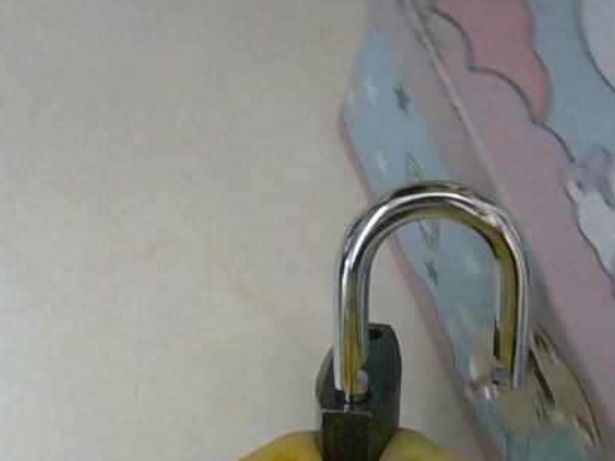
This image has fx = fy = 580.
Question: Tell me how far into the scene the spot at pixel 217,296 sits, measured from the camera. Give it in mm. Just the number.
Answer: 155

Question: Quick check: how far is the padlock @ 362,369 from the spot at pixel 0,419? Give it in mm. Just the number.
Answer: 105

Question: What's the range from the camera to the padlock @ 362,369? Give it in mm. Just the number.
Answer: 87

